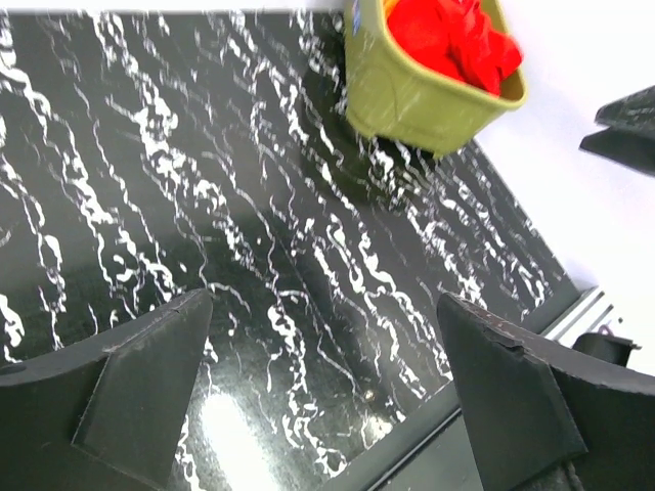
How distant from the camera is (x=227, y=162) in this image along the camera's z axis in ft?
1.82

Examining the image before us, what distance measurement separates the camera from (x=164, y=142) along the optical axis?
527 mm

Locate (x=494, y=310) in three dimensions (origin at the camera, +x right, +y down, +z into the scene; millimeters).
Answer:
(271, 100, 650)

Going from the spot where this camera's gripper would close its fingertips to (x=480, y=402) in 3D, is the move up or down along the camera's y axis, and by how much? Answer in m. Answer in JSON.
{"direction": "down", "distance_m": 0.024}

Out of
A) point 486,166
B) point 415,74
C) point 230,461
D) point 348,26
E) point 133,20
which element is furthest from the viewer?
point 486,166

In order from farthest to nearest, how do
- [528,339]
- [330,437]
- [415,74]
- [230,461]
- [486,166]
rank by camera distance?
[486,166] → [415,74] → [330,437] → [230,461] → [528,339]

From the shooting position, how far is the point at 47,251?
1.368 ft

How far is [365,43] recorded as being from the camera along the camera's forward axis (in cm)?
60.9

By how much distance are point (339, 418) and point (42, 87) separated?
21.46 inches

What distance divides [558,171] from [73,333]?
0.84m

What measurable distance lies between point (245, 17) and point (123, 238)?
18.44 inches

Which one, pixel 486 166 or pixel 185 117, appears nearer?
pixel 185 117

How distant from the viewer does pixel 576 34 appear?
2.240 ft

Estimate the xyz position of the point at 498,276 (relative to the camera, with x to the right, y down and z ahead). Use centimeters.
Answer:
(29.3, 4.7, 68.6)

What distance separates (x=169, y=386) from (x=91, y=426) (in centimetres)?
3.6

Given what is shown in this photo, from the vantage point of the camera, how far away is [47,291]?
40.2cm

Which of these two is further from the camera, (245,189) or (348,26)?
(348,26)

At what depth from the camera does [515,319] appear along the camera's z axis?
2.166 ft

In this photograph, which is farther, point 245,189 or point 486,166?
point 486,166

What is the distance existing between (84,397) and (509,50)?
28.55 inches

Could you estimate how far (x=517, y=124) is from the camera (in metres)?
0.81

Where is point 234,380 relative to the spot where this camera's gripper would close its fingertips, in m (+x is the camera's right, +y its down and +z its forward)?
(-0.103, 0.126, 0.292)

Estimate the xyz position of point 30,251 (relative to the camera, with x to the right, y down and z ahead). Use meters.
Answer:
(-0.311, 0.002, 0.410)

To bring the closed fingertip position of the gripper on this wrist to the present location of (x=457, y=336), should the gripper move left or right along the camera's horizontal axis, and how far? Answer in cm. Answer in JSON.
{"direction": "right", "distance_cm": 4.4}

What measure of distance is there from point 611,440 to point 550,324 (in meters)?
0.74

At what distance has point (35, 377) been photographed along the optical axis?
65mm

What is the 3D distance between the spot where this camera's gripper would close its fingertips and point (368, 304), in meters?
0.41
